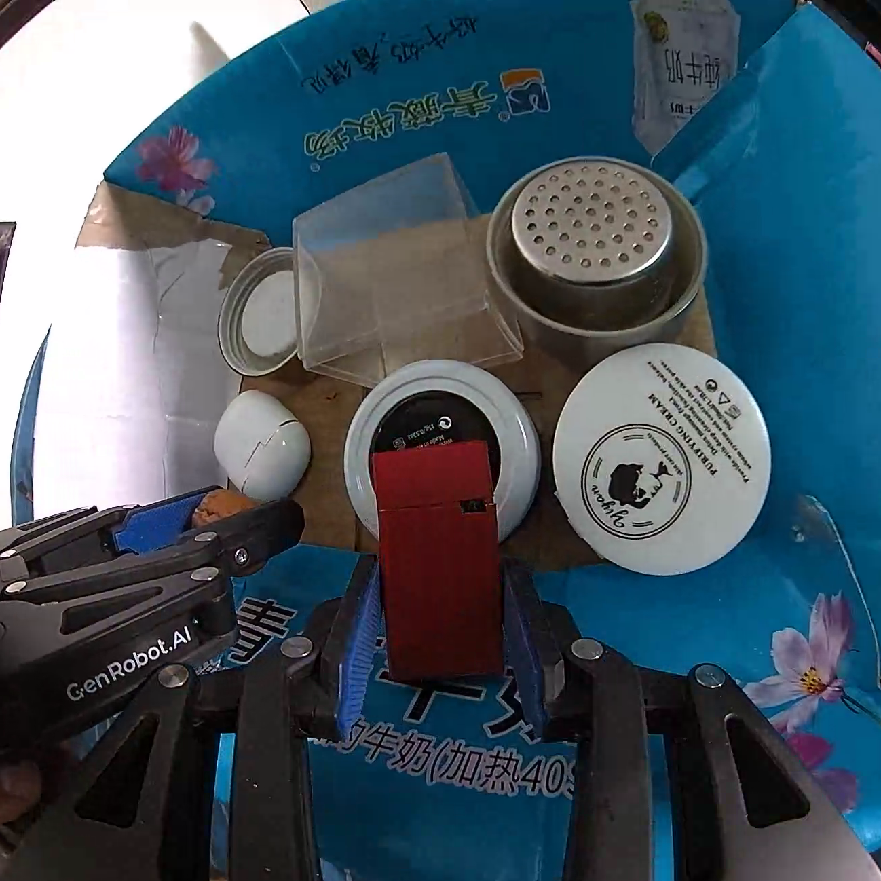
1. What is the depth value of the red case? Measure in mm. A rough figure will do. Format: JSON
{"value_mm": 105}
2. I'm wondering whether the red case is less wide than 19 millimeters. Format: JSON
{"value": false}
